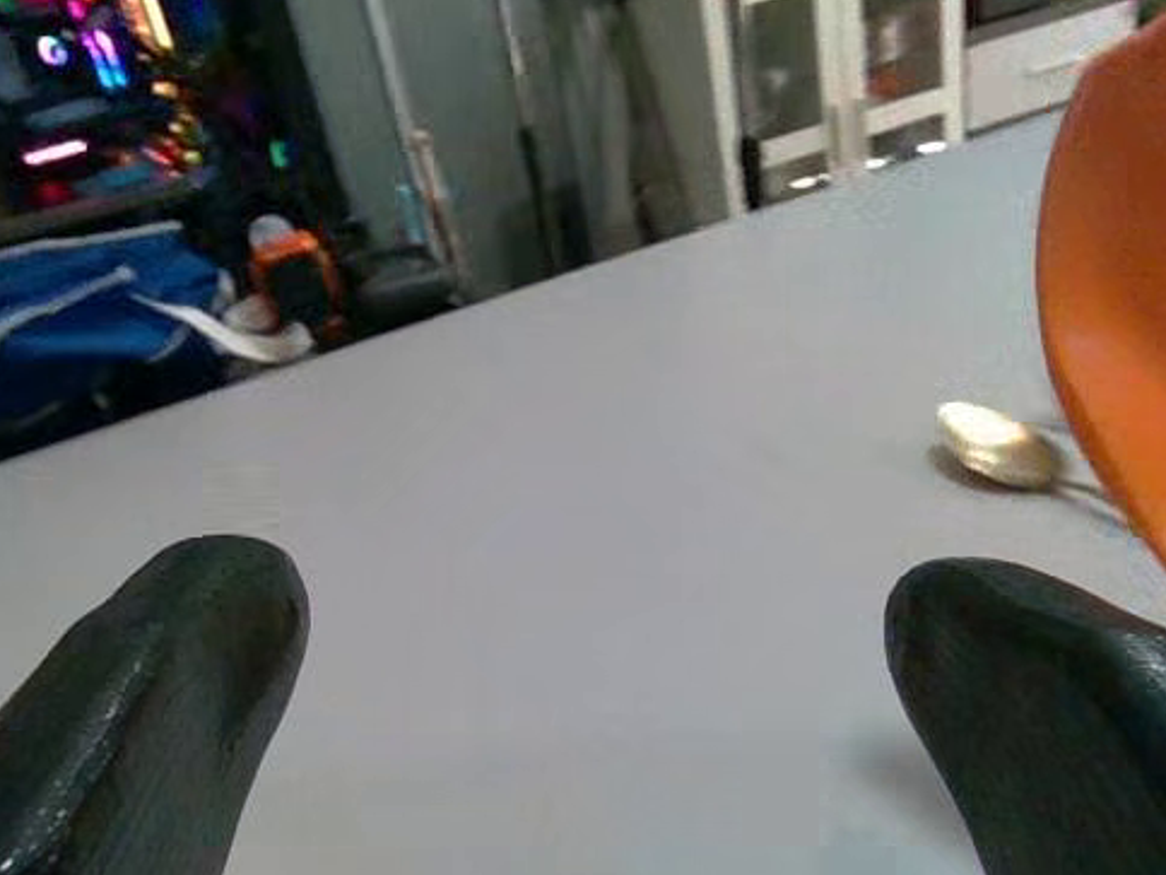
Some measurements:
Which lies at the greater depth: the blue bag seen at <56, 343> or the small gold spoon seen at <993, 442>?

the blue bag

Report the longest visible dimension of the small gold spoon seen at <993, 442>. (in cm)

6 centimetres

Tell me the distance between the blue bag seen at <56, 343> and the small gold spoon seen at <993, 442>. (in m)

0.72 metres

